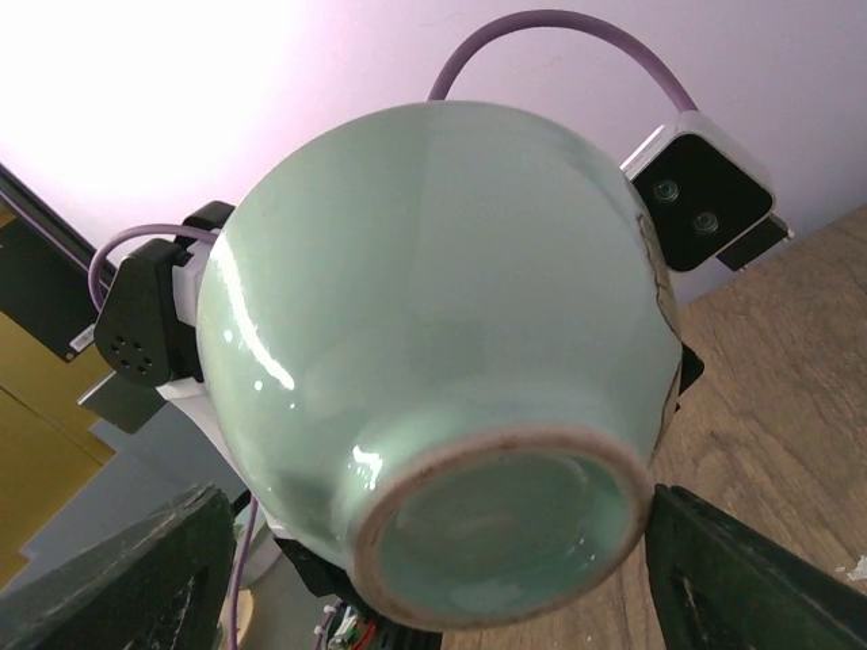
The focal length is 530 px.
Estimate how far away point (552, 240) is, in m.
0.09
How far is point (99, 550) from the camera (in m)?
0.07
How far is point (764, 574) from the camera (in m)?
0.06
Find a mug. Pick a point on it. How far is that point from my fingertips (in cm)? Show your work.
Where the fingertips would meet: at (439, 515), depth ≈ 9.5 cm
Mug: at (440, 341), depth ≈ 8.3 cm
Forward = object depth - fingertip depth = 8.3 - 9.5 = -1.2 cm
Right of the fingertips ≈ 0.0 cm
Down from the fingertips ≈ -3.2 cm
Total distance = √(forward² + right² + down²) = √((-1.2)² + 0.0² + (-3.2)²) = 3.4 cm
